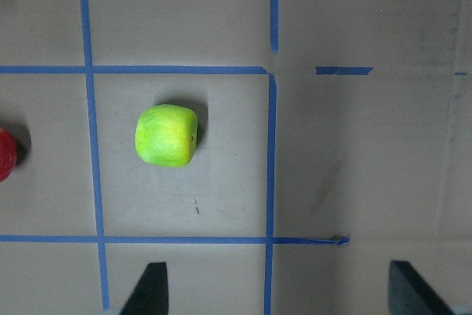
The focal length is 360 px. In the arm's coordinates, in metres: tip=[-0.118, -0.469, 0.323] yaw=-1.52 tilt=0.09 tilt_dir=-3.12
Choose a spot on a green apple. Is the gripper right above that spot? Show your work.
Green apple: pixel (166, 131)
Spot straight below the gripper: (262, 130)
Offset right in the picture ≈ -0.112 m
Offset up in the picture ≈ 0.013 m
Picture right, in the arm's axes = (cos(yaw), sin(yaw)) = (cos(-1.52), sin(-1.52)) = (0.051, -0.999)
Picture up, in the arm's axes = (-sin(yaw), cos(yaw)) = (0.999, 0.051)
Move = offset right × picture right + offset up × picture up = -0.112 × (0.051, -0.999) + 0.013 × (0.999, 0.051) = (0.007, 0.113) m
Goal = tip + move = (-0.118, -0.469) + (0.007, 0.113) = (-0.111, -0.356) m
Distance to move = √(0.007² + 0.113²) = 0.113 m
Lined up (within 0.02 m)? 0.113 ≥ 0.02, so no
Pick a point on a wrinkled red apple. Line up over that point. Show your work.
Wrinkled red apple: pixel (8, 141)
Spot straight below the gripper: (262, 130)
Offset right in the picture ≈ -0.326 m
Offset up in the picture ≈ -0.005 m
Picture right, in the arm's axes = (cos(yaw), sin(yaw)) = (cos(-1.52), sin(-1.52)) = (0.051, -0.999)
Picture up, in the arm's axes = (-sin(yaw), cos(yaw)) = (0.999, 0.051)
Move = offset right × picture right + offset up × picture up = -0.326 × (0.051, -0.999) + (-0.005) × (0.999, 0.051) = (-0.022, 0.325) m
Goal = tip + move = (-0.118, -0.469) + (-0.022, 0.325) = (-0.140, -0.144) m
Distance to move = √((-0.022)² + 0.325²) = 0.326 m
Lined up before the move (within 0.02 m)? 0.326 ≥ 0.02, so no
